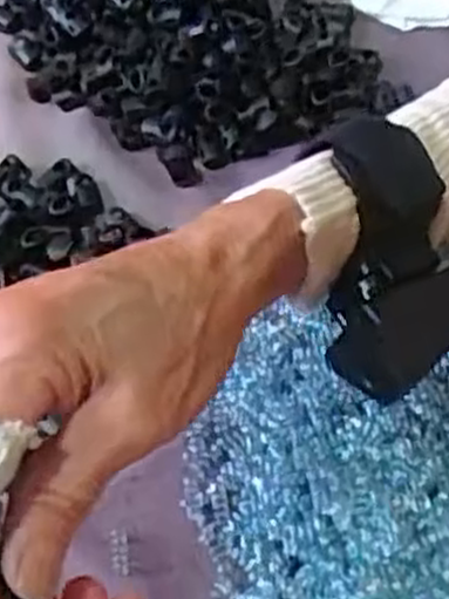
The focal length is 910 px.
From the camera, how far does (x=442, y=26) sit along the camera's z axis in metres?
0.501

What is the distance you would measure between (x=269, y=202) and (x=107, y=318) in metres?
0.071

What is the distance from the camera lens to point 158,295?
25.5 cm

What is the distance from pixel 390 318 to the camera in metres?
0.309

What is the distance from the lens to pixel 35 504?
0.247 metres

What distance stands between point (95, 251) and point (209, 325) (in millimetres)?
173

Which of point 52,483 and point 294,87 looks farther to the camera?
point 294,87

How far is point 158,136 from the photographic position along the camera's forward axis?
45.8cm

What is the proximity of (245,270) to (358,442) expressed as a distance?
123 mm

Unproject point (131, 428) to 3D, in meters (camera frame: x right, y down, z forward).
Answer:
(-0.024, 0.033, 0.244)

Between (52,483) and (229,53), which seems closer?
(52,483)

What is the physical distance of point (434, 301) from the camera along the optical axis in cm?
32.2

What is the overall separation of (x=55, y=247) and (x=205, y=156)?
0.292ft

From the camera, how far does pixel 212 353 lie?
0.860ft

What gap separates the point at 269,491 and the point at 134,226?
5.50 inches

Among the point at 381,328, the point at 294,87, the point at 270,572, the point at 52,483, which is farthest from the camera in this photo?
the point at 294,87

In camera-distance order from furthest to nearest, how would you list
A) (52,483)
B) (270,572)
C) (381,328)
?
(270,572) → (381,328) → (52,483)

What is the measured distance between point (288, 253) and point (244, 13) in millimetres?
246

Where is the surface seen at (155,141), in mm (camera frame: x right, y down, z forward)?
(-35, -80, 460)

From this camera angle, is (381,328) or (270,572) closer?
(381,328)

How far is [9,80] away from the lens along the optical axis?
1.638 feet

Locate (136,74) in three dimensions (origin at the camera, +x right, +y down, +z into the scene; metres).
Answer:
(-0.047, -0.119, 0.475)

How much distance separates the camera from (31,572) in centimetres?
24.4
